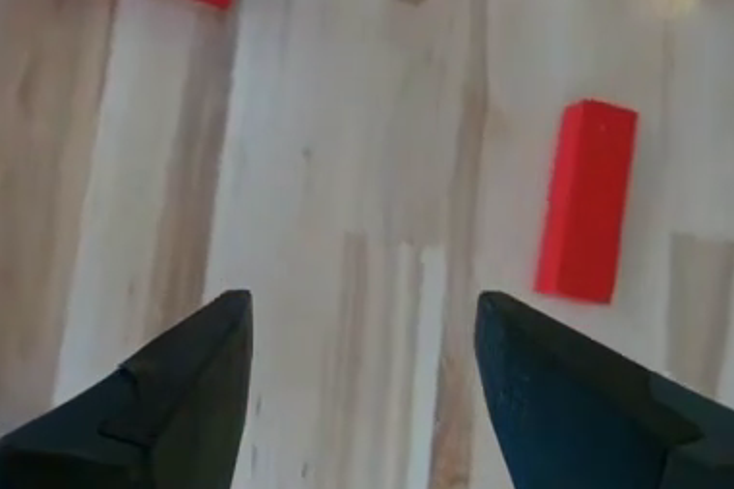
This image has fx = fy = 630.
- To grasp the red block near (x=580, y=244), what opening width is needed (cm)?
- Somewhere near 2.8 cm.
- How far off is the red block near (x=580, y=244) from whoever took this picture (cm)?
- Roughly 23.3 cm.
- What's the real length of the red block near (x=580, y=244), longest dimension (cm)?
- Approximately 7.7 cm.
